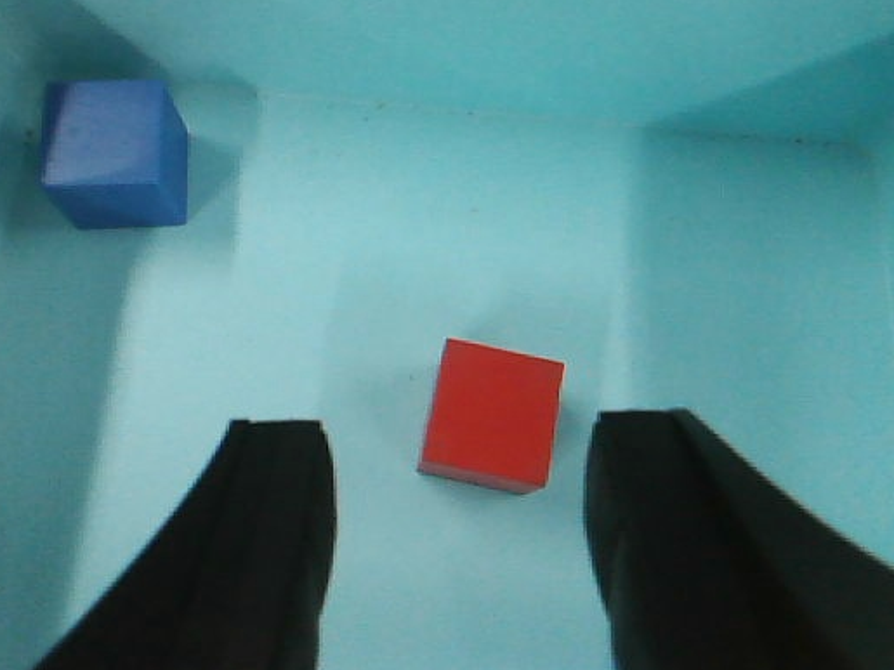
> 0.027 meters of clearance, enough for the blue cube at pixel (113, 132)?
no
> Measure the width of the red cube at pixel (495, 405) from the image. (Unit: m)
0.036
